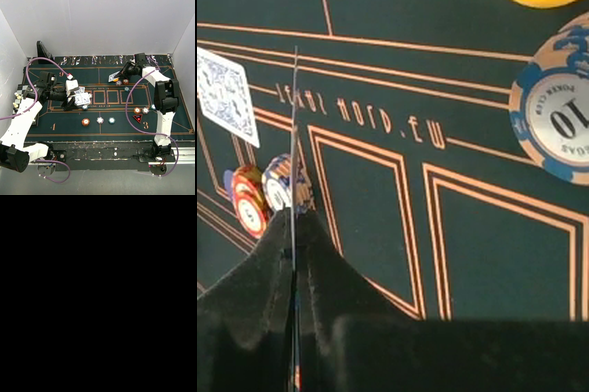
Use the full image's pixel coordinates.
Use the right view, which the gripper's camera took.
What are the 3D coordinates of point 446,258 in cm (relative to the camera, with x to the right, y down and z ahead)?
(2.5, 3.0, 27.4)

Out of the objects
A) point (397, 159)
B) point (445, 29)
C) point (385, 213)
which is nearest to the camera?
point (445, 29)

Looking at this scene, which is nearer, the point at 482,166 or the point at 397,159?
the point at 482,166

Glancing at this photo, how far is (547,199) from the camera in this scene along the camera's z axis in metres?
0.212

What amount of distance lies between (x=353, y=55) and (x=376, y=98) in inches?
0.92

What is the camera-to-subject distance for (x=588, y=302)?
0.222 meters

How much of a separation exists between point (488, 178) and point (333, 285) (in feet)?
0.479

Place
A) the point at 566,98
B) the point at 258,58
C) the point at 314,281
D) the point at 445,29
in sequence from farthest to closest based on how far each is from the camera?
the point at 258,58
the point at 445,29
the point at 566,98
the point at 314,281

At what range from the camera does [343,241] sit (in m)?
0.346

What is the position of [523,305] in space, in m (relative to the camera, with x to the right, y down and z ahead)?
(0.055, 0.047, 0.249)

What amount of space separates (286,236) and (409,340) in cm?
8.9

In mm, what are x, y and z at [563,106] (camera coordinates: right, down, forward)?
(47, -25, 160)

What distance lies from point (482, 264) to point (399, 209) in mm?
52

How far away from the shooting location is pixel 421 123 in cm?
24.2

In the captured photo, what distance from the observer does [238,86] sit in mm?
358

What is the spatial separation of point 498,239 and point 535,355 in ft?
0.684

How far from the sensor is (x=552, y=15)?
0.175 m

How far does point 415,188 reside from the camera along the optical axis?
0.876ft

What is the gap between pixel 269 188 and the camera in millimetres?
352

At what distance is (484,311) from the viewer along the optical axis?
0.893 feet

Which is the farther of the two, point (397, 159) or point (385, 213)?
point (385, 213)

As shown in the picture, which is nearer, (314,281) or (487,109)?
(314,281)
